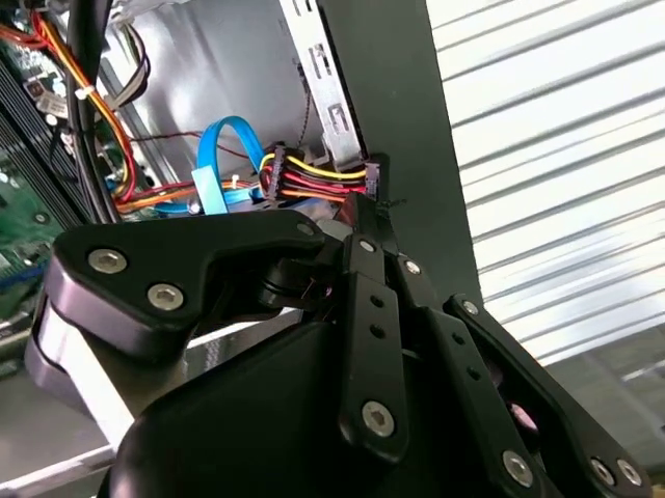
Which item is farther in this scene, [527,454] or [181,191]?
[181,191]

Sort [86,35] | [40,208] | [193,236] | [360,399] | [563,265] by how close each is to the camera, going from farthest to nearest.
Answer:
[563,265], [40,208], [86,35], [193,236], [360,399]

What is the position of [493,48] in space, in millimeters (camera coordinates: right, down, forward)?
(127, -156, 320)

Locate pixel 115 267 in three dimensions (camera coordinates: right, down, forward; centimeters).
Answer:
(-3.8, 0.4, 7.2)

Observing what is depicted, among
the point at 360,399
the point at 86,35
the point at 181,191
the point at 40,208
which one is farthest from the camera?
the point at 40,208

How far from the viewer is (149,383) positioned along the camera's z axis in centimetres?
6.8

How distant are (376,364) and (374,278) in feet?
0.121

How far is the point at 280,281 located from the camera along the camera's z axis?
109 mm

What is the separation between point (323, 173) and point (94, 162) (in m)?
0.158

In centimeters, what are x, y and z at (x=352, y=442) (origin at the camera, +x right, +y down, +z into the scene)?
(0.3, 2.8, 5.9)

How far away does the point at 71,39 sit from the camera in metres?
0.191

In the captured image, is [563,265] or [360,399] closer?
[360,399]

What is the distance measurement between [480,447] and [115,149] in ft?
1.034

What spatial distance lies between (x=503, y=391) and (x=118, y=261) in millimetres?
93

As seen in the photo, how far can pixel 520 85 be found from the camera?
33.7 cm

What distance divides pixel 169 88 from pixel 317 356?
0.284 metres

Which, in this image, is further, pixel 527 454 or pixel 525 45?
pixel 525 45

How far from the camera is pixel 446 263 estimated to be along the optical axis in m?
0.196

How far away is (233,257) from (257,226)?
0.013 m

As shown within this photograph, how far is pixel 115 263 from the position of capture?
0.238 feet

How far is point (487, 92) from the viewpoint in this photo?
0.337 metres

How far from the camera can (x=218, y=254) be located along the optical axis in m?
0.089

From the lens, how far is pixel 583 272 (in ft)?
1.452
